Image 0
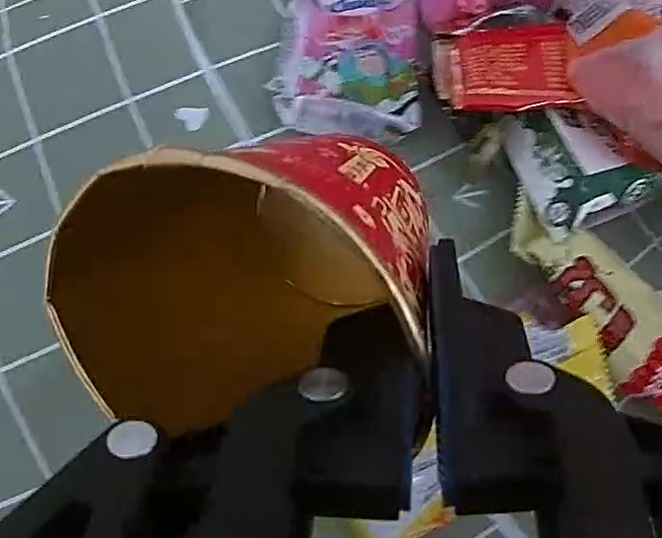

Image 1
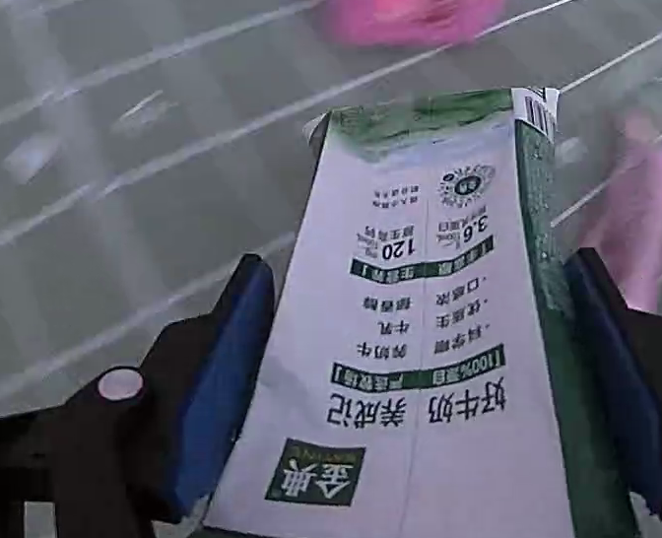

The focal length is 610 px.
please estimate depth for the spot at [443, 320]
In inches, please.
4.4 inches
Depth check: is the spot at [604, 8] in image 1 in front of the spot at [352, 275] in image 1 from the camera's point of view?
Nope
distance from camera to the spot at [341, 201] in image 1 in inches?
5.4 inches
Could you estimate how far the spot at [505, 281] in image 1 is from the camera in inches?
4.4 inches
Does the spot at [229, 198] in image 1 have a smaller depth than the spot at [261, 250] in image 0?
Nope
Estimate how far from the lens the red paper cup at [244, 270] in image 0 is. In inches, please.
6.0 inches
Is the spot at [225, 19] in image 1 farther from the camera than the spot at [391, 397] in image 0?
Yep
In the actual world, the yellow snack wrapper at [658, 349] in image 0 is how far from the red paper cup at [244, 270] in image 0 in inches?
6.8 inches
